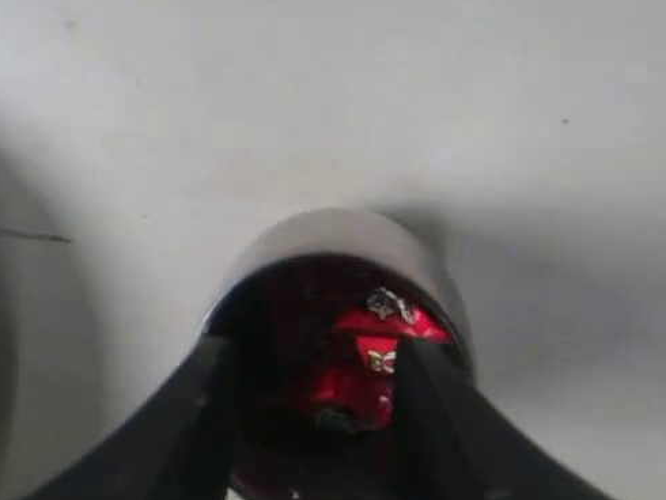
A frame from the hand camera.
<question>Say how far the spot at pixel (x=498, y=459) is from the spot at pixel (x=226, y=57). (in cm)</question>
<answer>About 17.2 cm</answer>
<question>what is distance of the spot at pixel (x=498, y=459) to the camera
(in cm)</question>
<answer>About 8.1 cm</answer>
<question>Distance, the spot at pixel (x=559, y=79) to the spot at pixel (x=161, y=200), in cm?</question>
<answer>About 13.7 cm</answer>
<question>How much farther away does the spot at pixel (x=559, y=79) sit than the spot at pixel (x=316, y=277), in cm?</question>
<answer>About 5.1 cm</answer>
<question>From the camera, how far is the spot at pixel (x=120, y=238), in cm?</question>
<answer>About 23.3 cm</answer>
<question>how far away is the spot at pixel (x=226, y=57) from the camera in this shot
(in cm)</question>
<answer>About 21.8 cm</answer>
<question>I want to know how far the spot at pixel (x=161, y=200) is from the camera. (in cm)</question>
<answer>About 22.9 cm</answer>
